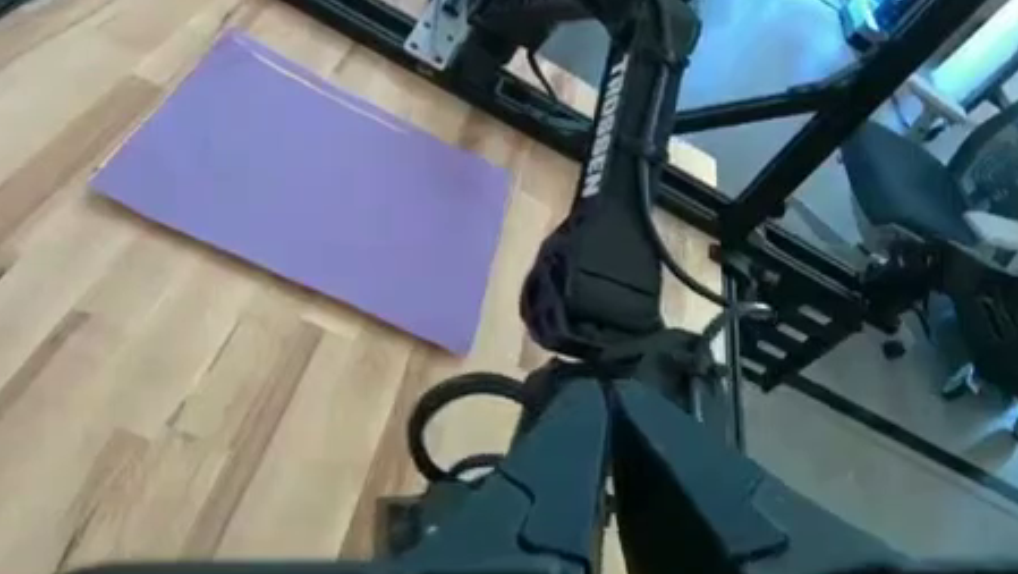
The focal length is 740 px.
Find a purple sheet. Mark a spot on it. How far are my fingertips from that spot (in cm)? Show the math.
Where the fingertips would meet: pixel (613, 421), depth: about 11.0 cm
Purple sheet: pixel (264, 164), depth: about 64.1 cm
Forward = object depth - fingertip depth = 64.1 - 11.0 = 53.1 cm
Right of the fingertips: about -25.6 cm
Down from the fingertips: about -13.2 cm
Total distance = sqrt(forward^2 + right^2 + down^2) = sqrt(53.1^2 + (-25.6)^2 + (-13.2)^2) = 60.4 cm
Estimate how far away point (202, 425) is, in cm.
47.6
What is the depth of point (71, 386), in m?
0.45
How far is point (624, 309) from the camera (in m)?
0.41
